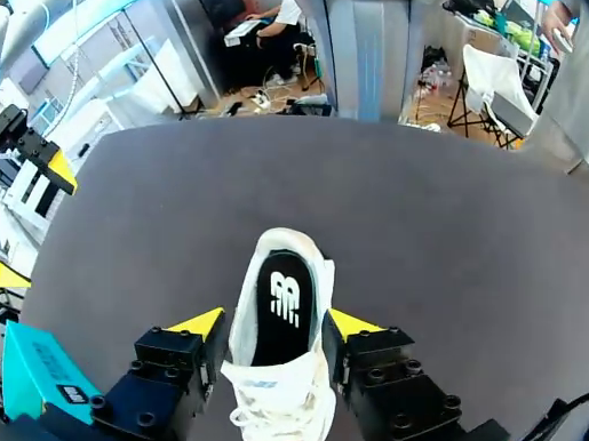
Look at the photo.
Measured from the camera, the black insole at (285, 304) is 23 cm away.
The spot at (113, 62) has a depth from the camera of 151 cm.
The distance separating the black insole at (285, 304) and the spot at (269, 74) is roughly 209 cm.
